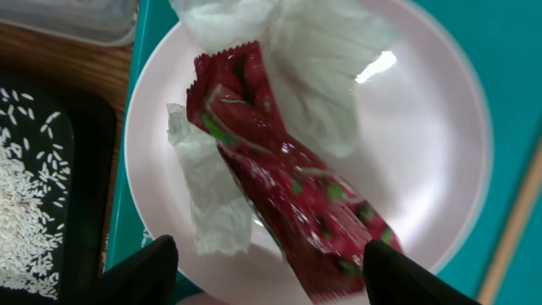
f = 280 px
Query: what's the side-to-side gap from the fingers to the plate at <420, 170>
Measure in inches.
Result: About 3.2 in to the right.
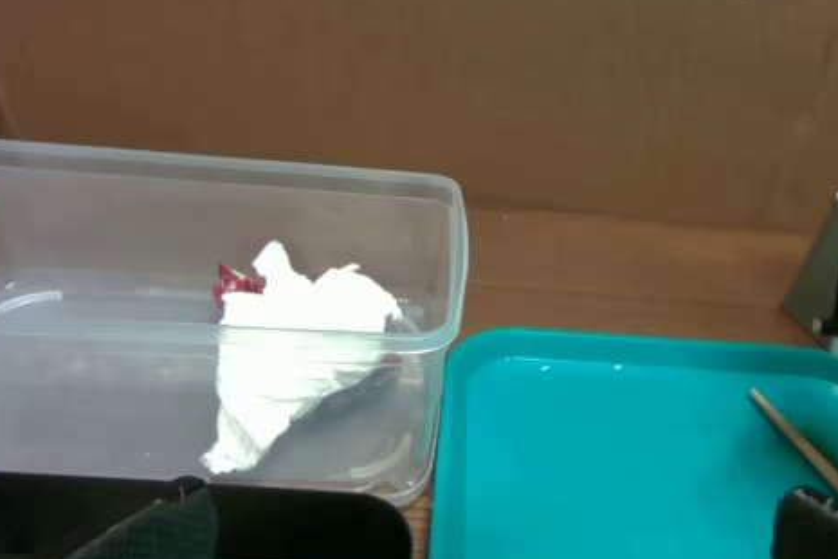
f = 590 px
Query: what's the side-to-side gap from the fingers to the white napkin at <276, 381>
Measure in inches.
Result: About 4.3 in to the left.
